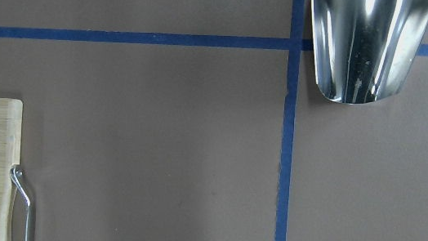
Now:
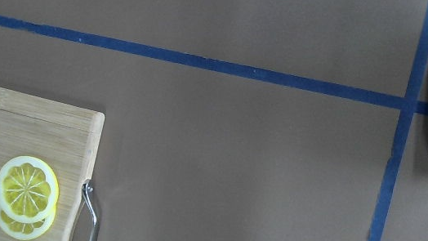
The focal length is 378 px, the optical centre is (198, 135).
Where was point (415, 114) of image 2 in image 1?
[302, 52]
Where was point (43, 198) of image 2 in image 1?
out of view
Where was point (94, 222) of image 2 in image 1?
[27, 203]
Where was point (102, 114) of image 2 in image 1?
[19, 101]
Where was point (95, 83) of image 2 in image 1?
[7, 73]
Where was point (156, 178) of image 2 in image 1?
[81, 152]
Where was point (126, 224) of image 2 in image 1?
[60, 201]
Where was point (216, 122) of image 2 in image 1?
[127, 89]
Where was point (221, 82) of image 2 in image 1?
[126, 52]
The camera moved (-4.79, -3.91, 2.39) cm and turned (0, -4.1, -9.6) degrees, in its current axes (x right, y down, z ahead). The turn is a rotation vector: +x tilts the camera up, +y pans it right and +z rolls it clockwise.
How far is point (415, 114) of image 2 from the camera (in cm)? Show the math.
Same point in image 1: (302, 52)
Lens distortion: small
With the camera's turn undone = (302, 52) rotated by (0, 4.1, 9.6) degrees = (344, 71)
Disparity in x = 344 − 415 = -71 px
Pixels from centre = 344 − 198 = 146 px
Depth = (focal length × move right − pixels from centre × move ahead) ÷ disparity = (378 × (-4.79) − 146 × 2.39) ÷ (-71) = (-1810.62 − 348.94) ÷ (-71) = -2159.56 ÷ (-71) = 30.4 cm
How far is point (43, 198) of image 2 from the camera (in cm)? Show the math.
Same point in image 1: out of view, so can't triangulate
Estimated depth ≈ 33.0 cm
